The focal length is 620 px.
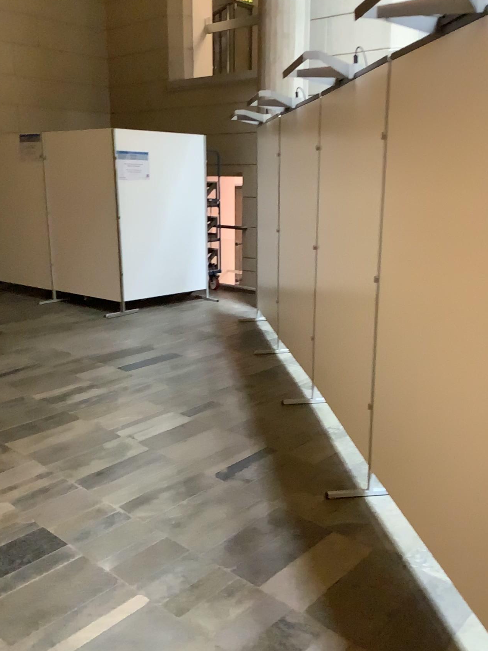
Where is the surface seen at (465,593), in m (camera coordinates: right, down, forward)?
(0.73, 0.88, 2.01)

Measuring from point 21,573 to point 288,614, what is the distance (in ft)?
3.39

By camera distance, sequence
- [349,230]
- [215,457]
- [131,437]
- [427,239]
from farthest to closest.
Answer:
[131,437], [215,457], [349,230], [427,239]

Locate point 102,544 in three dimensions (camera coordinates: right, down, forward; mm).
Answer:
(-582, 900, 2552)

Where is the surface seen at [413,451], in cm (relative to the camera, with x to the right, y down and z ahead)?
(66, 49, 238)

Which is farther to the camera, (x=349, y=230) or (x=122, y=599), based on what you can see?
(x=349, y=230)

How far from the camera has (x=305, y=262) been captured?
4.19 metres

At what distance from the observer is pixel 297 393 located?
4.33m

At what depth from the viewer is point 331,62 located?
3001mm

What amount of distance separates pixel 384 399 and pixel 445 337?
2.22 feet

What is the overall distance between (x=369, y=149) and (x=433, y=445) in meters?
1.36

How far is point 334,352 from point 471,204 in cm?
171

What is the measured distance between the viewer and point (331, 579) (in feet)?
7.65

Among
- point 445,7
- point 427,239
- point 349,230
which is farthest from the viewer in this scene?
point 349,230

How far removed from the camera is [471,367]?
1898mm

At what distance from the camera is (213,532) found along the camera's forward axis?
264 centimetres

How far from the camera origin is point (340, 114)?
3.23 metres

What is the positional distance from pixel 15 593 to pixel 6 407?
6.32ft

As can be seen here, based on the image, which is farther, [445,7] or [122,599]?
[122,599]

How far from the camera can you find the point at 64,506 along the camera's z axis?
284cm

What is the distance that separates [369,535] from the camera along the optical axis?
261 cm

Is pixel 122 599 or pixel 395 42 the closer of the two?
pixel 122 599

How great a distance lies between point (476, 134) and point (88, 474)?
7.82ft
